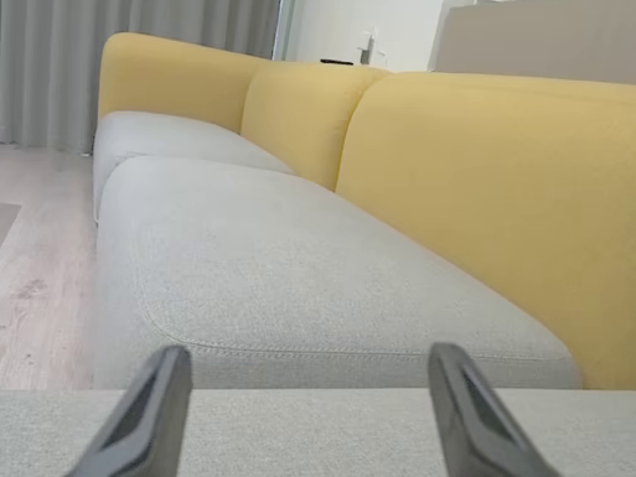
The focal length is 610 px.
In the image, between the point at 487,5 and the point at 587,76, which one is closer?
the point at 587,76

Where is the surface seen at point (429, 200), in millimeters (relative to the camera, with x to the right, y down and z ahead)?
(221, -73, 1225)

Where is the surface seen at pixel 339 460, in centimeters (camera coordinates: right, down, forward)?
(1.2, 12.8, 33.6)

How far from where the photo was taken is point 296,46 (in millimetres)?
3205

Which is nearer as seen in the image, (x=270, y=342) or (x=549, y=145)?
(x=270, y=342)

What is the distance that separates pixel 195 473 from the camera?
11.82 inches

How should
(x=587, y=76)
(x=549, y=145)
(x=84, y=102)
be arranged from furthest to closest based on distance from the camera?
(x=84, y=102)
(x=587, y=76)
(x=549, y=145)

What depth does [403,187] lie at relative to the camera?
1.333 meters

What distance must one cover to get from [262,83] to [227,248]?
6.046 ft

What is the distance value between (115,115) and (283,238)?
1.801 m

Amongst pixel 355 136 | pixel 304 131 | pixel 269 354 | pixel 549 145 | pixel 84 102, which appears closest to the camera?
pixel 269 354

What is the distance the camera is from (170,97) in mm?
2707

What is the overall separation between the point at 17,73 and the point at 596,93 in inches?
121.42

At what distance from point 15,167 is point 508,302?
2.457 meters

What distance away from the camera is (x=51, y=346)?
116.7 centimetres

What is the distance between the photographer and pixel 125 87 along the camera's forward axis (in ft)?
8.771

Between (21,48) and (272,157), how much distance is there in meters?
1.938

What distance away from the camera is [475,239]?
3.472 feet

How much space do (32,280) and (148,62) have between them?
1460 millimetres

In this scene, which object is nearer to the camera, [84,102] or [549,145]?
[549,145]

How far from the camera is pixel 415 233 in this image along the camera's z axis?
125.7 centimetres

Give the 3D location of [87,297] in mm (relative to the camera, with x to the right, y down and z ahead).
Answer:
(-553, 143, 1432)

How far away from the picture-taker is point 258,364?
0.573 m
